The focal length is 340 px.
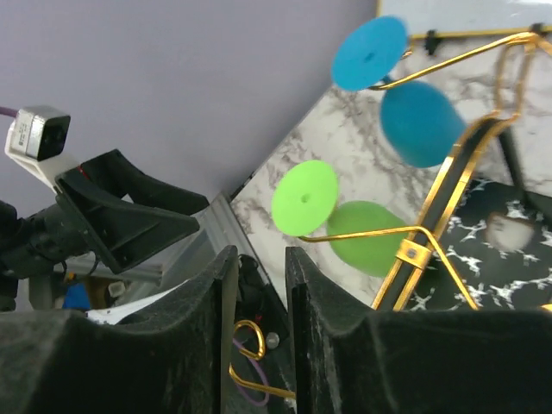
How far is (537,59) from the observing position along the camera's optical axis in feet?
1.57

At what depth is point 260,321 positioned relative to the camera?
0.65 meters

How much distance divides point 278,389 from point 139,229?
0.41 metres

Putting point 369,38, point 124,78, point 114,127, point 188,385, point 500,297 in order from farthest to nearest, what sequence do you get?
point 114,127, point 124,78, point 500,297, point 369,38, point 188,385

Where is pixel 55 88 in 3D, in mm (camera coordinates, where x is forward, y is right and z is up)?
(526, -348, 188)

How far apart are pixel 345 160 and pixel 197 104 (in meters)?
0.30

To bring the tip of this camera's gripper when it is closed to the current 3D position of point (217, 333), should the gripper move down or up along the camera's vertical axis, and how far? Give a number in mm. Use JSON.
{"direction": "down", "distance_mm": 18}

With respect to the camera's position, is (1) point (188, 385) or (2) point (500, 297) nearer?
(1) point (188, 385)

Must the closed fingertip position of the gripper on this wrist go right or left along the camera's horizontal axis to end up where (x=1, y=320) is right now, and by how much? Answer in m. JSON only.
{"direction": "left", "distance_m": 0.021}

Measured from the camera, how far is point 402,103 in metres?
0.35

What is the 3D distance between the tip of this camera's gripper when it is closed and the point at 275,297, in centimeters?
51.9

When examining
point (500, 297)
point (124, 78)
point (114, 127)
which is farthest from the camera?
point (114, 127)

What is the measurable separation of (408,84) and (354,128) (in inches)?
11.91

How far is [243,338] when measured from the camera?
660 mm

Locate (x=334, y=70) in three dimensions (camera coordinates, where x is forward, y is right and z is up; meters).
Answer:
(0.326, 0.055, 0.133)

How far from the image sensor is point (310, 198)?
310 mm

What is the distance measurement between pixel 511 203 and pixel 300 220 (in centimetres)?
30.9

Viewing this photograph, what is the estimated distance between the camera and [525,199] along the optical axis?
42.0 cm

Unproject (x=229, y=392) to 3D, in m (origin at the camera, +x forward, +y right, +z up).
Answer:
(0.653, -0.093, -0.357)

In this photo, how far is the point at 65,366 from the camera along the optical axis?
0.109ft

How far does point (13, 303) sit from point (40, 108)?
21.4 centimetres

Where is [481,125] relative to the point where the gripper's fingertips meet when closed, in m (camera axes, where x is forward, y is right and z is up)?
(0.093, 0.154, 0.078)

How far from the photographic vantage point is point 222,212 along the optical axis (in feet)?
2.69

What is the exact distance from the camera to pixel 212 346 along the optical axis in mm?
89

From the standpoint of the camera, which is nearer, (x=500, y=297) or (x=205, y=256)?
(x=500, y=297)

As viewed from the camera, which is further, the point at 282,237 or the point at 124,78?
the point at 282,237

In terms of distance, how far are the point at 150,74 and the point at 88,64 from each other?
94mm
